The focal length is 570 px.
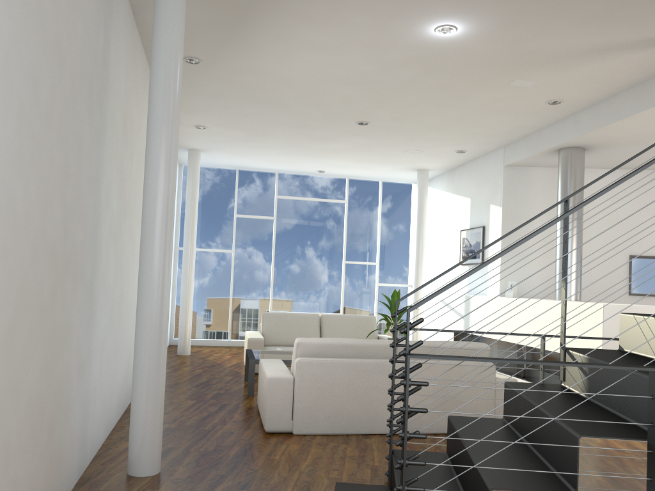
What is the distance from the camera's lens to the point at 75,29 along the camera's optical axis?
6.68ft

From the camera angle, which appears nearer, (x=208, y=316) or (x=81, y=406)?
(x=81, y=406)

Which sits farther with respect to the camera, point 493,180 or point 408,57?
point 493,180

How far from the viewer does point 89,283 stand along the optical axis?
8.14 feet

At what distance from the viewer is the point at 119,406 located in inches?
139

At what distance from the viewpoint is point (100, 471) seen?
8.50ft

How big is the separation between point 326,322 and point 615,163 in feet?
10.9

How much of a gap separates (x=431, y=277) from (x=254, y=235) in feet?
8.12

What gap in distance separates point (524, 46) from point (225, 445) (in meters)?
2.93

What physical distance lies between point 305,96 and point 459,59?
1368 mm

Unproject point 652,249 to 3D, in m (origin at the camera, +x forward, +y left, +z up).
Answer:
(5.73, -3.28, 0.11)

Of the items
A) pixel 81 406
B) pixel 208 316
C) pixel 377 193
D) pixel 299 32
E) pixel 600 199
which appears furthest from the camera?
pixel 377 193

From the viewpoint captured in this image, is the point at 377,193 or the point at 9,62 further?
the point at 377,193

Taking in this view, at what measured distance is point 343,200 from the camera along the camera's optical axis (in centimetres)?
805

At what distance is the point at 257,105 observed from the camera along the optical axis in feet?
16.0

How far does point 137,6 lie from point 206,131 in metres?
2.64

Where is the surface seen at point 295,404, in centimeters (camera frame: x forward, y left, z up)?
(335, 19, -85)

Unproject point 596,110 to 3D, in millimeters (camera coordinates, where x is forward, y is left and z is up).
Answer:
(4460, -2115, 1176)

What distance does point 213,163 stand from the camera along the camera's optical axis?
7.40m

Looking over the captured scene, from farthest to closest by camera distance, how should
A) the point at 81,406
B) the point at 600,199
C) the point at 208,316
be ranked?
the point at 208,316 > the point at 600,199 > the point at 81,406

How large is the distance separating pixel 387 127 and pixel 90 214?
3.51m

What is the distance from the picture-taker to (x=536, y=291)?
19.0 ft

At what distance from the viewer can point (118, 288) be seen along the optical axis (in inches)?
128
